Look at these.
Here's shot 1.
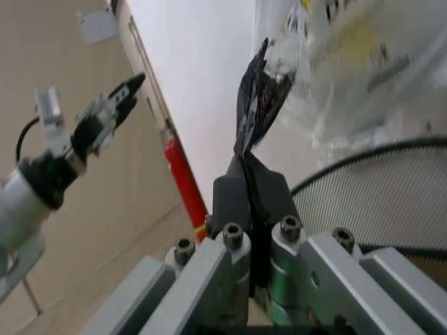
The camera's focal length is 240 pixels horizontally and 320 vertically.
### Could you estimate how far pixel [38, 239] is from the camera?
about 31.1 cm

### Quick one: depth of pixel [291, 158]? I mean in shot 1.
about 60.6 cm

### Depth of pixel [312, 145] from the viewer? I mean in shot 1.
about 54.6 cm

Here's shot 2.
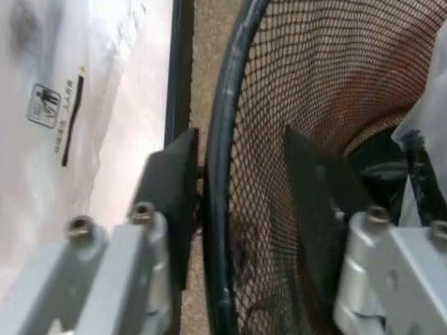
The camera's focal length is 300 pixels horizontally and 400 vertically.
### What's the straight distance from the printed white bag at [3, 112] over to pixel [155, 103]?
about 20.6 cm

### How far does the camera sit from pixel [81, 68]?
about 15.9 cm

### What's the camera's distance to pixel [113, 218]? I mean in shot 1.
about 181.1 cm

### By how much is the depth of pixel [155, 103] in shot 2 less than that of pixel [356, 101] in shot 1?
11.3 cm

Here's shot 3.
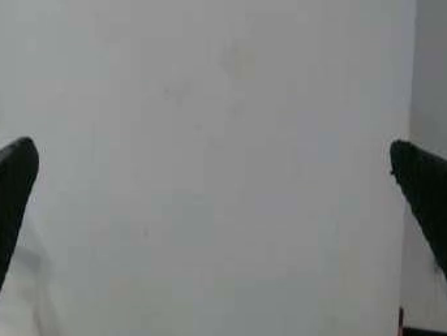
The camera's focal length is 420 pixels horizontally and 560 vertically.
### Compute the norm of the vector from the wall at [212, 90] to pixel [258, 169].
about 7.8 cm

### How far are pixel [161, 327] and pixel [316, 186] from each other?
about 19.2 cm

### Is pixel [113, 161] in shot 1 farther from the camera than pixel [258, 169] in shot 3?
yes

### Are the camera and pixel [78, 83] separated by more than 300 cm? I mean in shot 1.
no

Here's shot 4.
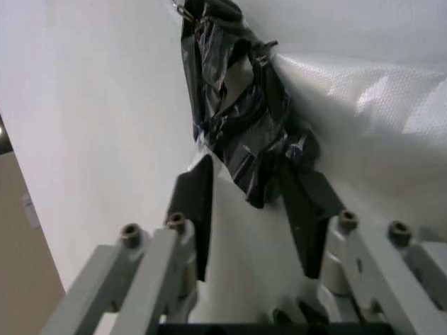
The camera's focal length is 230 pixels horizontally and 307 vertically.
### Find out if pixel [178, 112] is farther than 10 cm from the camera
yes

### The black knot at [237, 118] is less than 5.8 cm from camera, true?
no

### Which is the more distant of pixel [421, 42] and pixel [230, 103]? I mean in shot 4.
pixel [230, 103]

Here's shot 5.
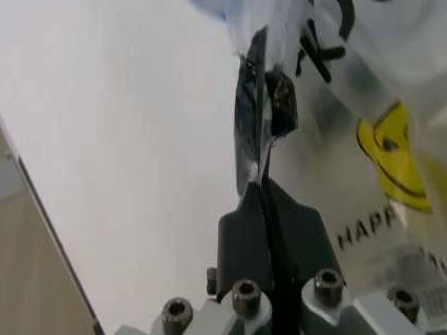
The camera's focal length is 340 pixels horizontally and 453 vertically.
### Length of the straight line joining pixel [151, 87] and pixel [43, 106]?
about 37.3 cm

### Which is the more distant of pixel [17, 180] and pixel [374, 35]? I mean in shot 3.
pixel [374, 35]

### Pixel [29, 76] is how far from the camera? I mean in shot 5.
about 74.4 cm

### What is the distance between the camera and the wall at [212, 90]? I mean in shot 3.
about 44.1 cm

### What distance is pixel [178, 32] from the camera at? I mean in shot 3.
about 43.7 cm

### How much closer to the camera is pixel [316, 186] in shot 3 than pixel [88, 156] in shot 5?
21.2 cm

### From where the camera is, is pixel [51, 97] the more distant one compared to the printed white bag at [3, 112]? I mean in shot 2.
yes

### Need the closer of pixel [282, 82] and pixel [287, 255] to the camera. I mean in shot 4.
pixel [282, 82]

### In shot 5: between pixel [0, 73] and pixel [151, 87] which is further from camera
pixel [0, 73]

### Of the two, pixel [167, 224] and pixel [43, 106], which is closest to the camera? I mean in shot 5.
pixel [167, 224]

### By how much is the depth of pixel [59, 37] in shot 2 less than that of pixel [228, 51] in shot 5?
25.2 cm

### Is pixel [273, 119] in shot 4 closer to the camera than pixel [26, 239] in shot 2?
yes

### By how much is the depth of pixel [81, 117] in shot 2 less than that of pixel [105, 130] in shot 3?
25.8 cm

